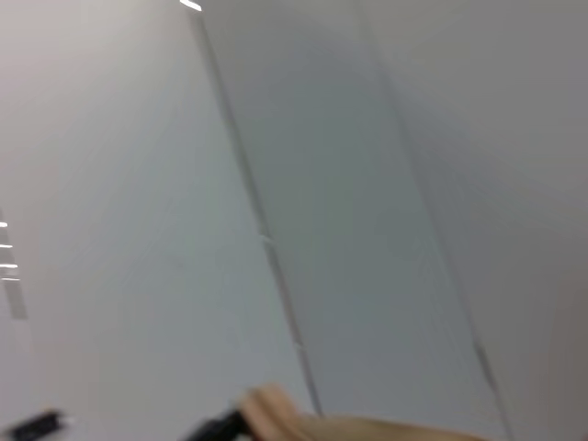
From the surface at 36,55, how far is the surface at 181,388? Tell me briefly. It's about 56.4 centimetres.
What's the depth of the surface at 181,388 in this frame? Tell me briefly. Approximately 84.3 centimetres.
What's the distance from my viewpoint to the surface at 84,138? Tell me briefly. Estimated at 87.7 centimetres.
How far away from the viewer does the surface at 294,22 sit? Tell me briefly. Somewhere near 86.7 centimetres.
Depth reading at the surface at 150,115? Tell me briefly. Somewhere near 92.6 centimetres.
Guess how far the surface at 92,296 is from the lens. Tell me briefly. About 82.7 centimetres.
